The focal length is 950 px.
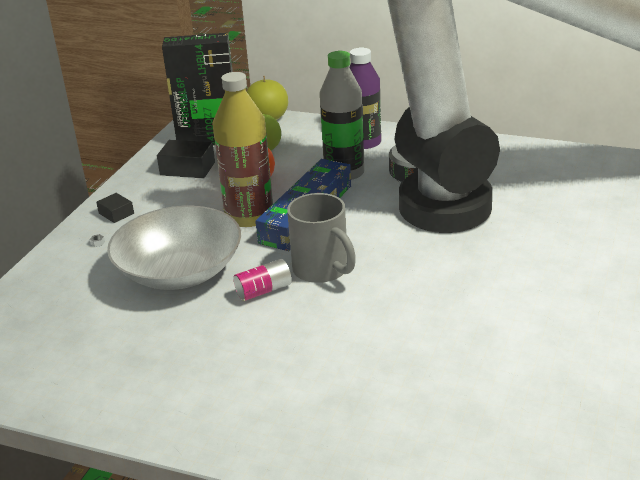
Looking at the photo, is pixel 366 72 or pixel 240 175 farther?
pixel 366 72

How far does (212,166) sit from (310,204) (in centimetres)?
29.4

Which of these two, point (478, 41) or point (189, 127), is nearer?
point (189, 127)

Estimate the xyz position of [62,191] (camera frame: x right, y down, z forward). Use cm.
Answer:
(-47.2, -8.9, 174.6)

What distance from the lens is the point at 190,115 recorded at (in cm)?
143.2

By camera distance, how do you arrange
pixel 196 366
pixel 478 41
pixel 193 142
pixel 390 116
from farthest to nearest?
pixel 390 116, pixel 478 41, pixel 193 142, pixel 196 366

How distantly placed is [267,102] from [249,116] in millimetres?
298

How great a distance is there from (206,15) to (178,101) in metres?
2.81

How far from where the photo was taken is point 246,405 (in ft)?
3.19

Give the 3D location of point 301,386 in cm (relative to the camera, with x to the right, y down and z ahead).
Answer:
(-1.9, 15.3, 99.1)

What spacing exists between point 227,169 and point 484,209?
1.092 feet

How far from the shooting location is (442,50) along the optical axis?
1096 millimetres

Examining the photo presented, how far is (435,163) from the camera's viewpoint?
116.2 cm

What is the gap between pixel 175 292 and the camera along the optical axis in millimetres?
1144

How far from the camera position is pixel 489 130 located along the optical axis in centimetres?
116.9

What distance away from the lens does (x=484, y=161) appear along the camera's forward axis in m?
1.19

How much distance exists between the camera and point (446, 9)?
3.529 ft
